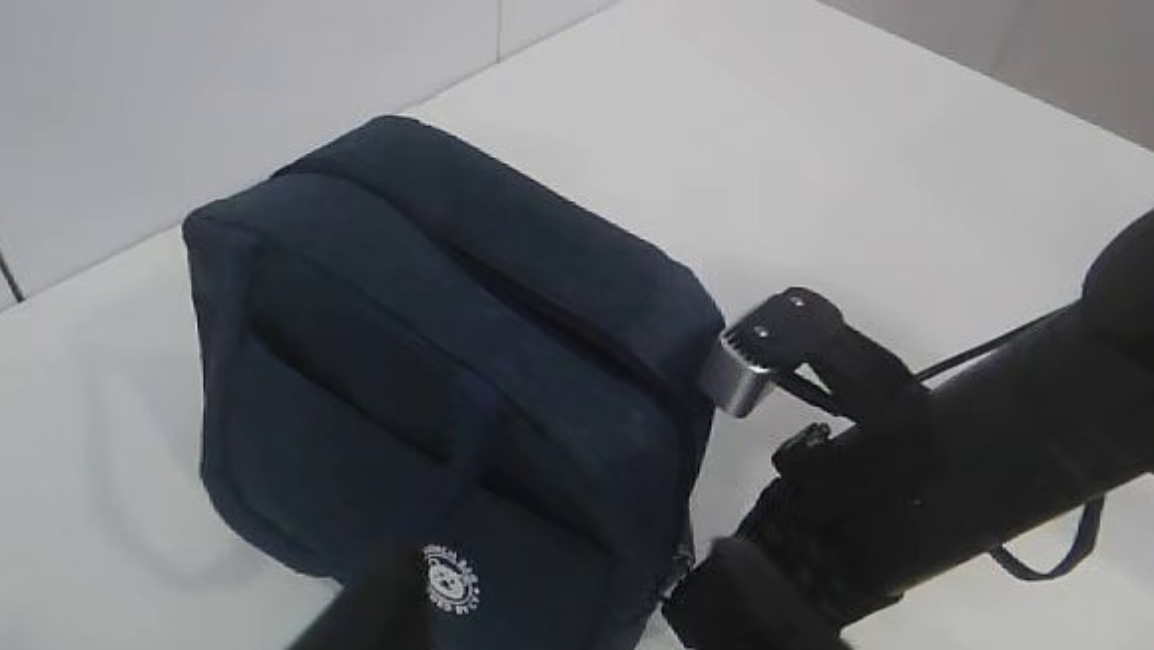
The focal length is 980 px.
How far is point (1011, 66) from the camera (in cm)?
132.5
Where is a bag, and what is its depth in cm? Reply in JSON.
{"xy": [447, 341], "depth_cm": 32.8}
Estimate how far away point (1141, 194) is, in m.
0.703
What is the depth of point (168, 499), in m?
0.499
